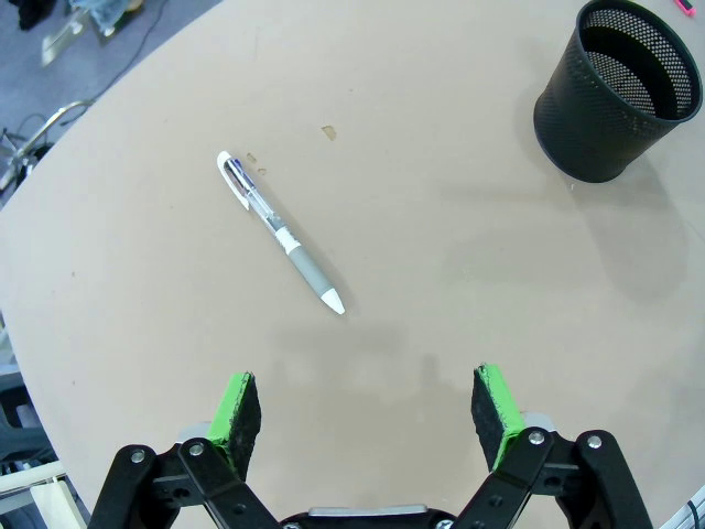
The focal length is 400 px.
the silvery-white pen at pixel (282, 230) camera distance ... 251 mm
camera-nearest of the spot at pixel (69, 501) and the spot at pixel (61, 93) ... the spot at pixel (69, 501)
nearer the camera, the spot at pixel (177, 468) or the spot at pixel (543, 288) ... the spot at pixel (177, 468)
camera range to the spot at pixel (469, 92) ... 254 mm
